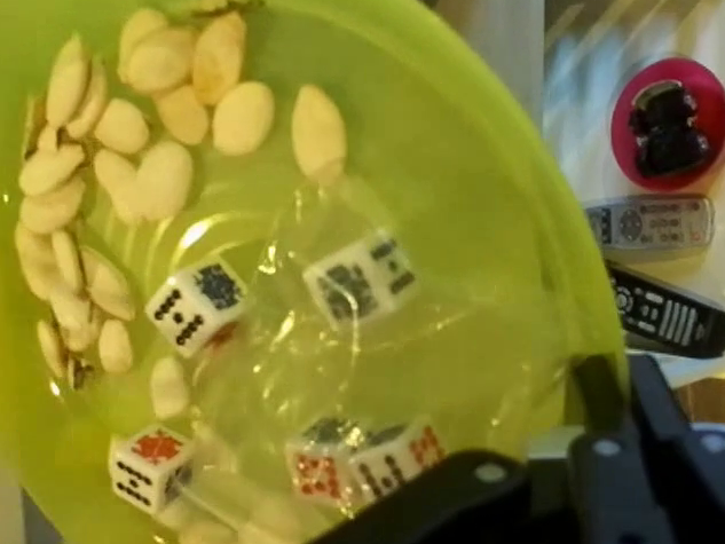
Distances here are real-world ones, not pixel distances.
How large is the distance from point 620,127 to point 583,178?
0.298 ft

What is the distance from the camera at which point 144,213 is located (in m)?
0.22

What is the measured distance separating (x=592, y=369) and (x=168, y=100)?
124 millimetres

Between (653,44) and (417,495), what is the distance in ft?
2.64

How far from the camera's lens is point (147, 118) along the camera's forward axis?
0.22 metres

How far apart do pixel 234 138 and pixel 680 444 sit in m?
0.13

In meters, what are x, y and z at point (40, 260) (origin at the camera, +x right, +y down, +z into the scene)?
(-0.086, -0.003, 0.239)

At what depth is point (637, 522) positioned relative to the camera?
9.7 cm

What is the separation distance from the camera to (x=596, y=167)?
2.887 ft

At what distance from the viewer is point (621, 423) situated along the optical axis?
13.4 centimetres

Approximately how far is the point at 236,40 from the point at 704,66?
0.65 meters

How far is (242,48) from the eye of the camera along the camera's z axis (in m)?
0.20

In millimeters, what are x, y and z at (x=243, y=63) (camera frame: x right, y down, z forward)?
(-27, -48, 202)

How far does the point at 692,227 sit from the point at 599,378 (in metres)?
0.69

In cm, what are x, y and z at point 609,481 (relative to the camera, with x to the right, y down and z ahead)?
(3.5, 2.9, 11.3)

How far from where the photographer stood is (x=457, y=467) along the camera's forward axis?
4.66 inches

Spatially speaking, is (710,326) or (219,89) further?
(710,326)

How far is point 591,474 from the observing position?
11.5 centimetres

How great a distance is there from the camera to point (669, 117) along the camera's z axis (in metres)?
0.76
